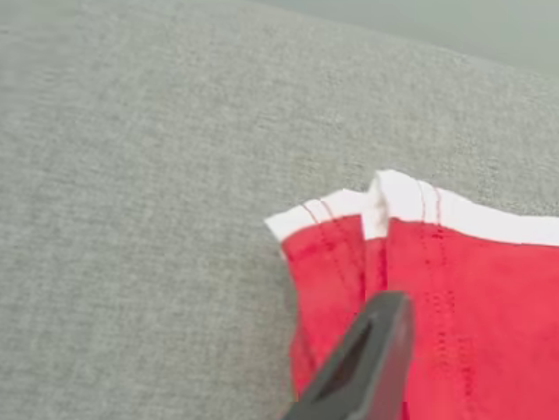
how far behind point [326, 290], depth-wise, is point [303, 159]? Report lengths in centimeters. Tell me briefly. How much farther point [303, 159] is than point [326, 290] from the camera: 8.9 centimetres.
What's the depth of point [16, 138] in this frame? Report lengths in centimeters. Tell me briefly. In this image, the depth of point [16, 138] is roughly 26.3 centimetres.
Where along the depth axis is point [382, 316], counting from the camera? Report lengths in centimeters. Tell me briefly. Point [382, 316] sits 10.1 centimetres from the camera.
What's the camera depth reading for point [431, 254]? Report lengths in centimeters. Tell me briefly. In camera coordinates, point [431, 254] has a depth of 19.2 centimetres.
